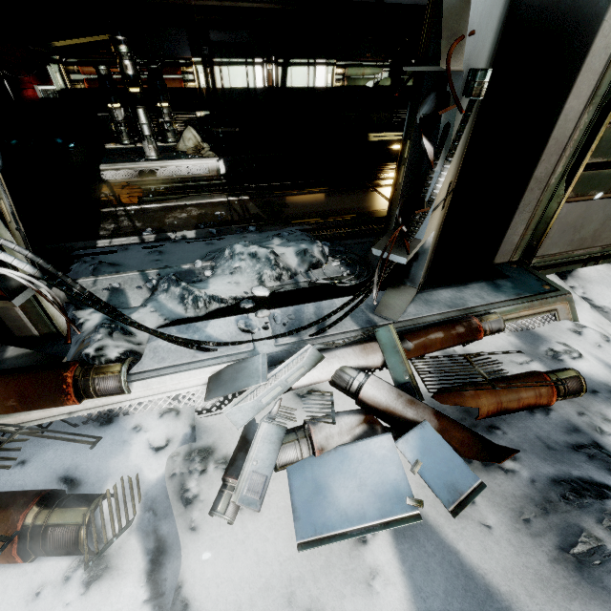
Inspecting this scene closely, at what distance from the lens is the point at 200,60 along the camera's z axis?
822 centimetres

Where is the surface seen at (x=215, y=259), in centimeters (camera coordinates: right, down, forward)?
(-118, -61, 400)

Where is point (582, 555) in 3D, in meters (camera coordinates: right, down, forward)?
(1.61, 1.45, 1.78)

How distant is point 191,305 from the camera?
3.18 m

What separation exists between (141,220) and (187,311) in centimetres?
395

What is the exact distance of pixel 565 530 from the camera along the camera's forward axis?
188 centimetres

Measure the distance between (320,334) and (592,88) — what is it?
3468mm

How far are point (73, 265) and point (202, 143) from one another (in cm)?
575

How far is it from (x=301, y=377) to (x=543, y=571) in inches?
74.6

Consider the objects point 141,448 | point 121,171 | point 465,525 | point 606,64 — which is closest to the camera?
point 465,525

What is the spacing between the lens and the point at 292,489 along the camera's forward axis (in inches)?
81.8

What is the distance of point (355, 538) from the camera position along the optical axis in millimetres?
2014

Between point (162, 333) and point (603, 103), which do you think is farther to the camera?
point (603, 103)

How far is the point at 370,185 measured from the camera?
7730mm

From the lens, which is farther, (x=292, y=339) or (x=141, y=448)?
(x=292, y=339)

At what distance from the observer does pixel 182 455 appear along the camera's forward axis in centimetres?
232

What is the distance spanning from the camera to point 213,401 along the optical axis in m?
2.72

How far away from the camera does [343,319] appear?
9.64ft

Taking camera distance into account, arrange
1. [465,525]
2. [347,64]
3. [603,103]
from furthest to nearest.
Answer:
1. [347,64]
2. [603,103]
3. [465,525]

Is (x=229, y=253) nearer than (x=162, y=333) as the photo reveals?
No

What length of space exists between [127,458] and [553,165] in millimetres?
4915

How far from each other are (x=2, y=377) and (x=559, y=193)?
18.6 ft

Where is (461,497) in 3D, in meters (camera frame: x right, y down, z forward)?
(1.00, 1.23, 1.96)
